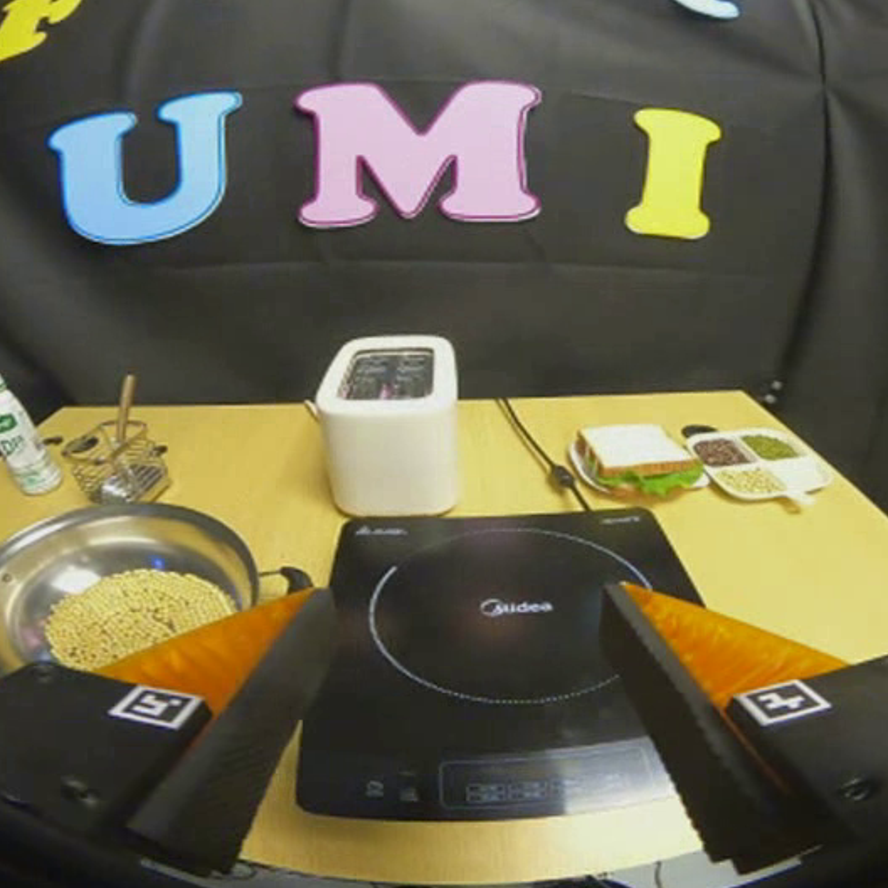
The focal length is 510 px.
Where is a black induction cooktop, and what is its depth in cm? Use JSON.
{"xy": [468, 725], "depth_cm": 23.2}
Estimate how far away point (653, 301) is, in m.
0.816
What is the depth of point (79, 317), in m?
0.676
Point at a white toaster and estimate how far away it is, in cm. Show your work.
Location: (385, 397)
Edges: (322, 428), (457, 423)
Apparent size = √((457 - 322)² + (428 - 423)²) = 135 px
Actual size ≈ 11.5 cm
Distance from the camera = focal length · actual size / apparent size = 510 · 11.5 / 135 = 43.4 cm
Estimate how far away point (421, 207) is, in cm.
70.0
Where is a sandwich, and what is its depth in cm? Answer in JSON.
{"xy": [639, 465], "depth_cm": 49.2}
